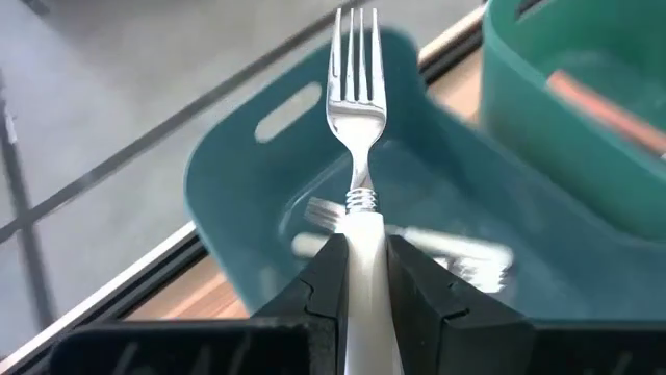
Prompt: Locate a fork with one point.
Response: (356, 116)

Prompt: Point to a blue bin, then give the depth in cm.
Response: (240, 198), 24.8 centimetres

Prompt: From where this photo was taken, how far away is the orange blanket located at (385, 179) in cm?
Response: No orange blanket in view, so I can't say.

